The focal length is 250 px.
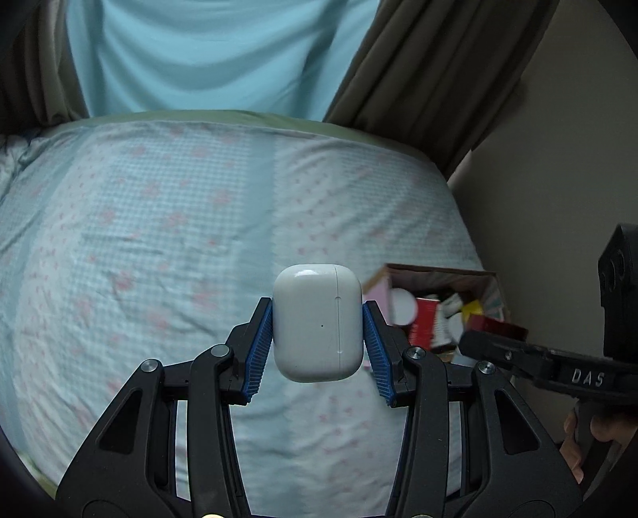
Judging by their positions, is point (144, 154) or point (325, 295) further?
point (144, 154)

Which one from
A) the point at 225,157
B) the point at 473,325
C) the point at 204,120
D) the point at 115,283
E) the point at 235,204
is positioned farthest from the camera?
the point at 204,120

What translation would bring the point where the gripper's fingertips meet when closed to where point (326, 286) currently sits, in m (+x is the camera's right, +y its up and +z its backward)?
(0.003, 0.017, 0.023)

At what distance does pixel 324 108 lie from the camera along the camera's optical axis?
0.841 meters

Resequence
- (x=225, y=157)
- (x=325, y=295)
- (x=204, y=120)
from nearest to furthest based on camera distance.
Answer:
(x=325, y=295) < (x=225, y=157) < (x=204, y=120)

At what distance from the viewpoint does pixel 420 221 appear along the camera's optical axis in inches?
23.73

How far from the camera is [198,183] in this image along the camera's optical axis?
1.558 ft

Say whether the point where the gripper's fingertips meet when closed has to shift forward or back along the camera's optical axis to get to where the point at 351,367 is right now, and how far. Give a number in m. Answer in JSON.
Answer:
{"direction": "back", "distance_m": 0.030}

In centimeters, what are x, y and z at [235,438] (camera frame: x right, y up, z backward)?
(-12.3, -28.5, -26.4)

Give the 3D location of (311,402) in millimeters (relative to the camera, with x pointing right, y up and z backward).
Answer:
(-12, -246, -329)

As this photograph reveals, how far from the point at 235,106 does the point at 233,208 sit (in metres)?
0.613

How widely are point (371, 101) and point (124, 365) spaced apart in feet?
3.065

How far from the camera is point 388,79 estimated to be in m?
0.624

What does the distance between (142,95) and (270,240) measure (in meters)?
0.879

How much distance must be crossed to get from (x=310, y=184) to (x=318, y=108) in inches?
19.84

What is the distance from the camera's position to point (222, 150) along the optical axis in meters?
0.539

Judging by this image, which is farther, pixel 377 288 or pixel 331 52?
pixel 331 52

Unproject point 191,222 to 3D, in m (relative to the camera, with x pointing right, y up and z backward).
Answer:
(-0.245, 0.043, -0.426)

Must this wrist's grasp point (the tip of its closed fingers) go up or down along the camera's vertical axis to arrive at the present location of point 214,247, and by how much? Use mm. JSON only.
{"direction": "up", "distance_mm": 31}

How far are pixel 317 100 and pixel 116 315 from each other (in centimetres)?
95.3

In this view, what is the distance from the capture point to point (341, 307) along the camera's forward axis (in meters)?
0.105

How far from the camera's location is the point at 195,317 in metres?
0.347

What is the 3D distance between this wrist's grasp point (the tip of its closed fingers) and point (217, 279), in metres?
0.314

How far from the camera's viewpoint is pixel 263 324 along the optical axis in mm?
94

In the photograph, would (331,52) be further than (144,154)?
Yes

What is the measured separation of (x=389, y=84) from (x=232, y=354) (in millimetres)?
831

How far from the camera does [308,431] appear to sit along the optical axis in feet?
0.983
